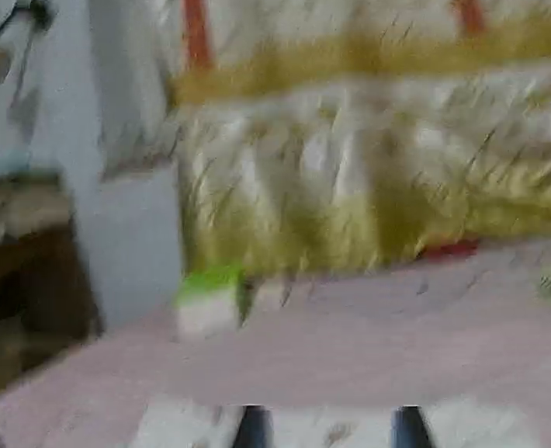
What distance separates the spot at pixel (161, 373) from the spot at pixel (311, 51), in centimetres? The spot at pixel (311, 51) lies at a distance from the spot at pixel (161, 373) of about 53 centimetres.
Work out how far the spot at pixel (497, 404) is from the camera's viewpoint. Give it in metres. In camera coordinates, the spot at pixel (497, 404) has a depth of 0.35 metres.
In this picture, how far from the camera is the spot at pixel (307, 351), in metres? The spot at pixel (307, 351) is at a depth of 0.55 metres.
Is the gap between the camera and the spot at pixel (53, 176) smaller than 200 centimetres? Yes
